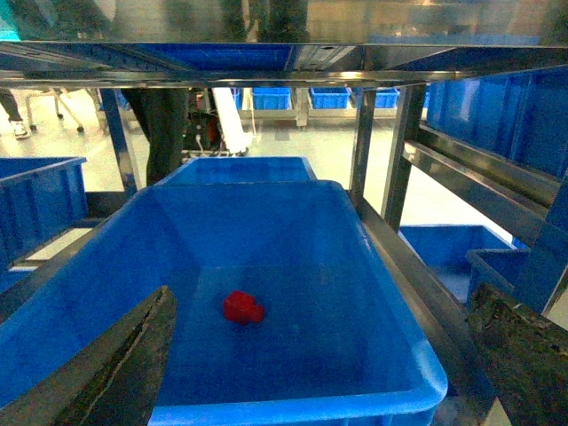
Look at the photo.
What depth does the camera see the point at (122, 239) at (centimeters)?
47.8 cm.
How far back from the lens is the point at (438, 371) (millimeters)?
About 235 mm.
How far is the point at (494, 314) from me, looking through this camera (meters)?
It's 0.089 m away.
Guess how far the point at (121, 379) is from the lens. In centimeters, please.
7.3 cm or so.
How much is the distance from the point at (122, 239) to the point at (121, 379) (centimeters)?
Estimated: 44.8 cm.
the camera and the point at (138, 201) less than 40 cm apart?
no
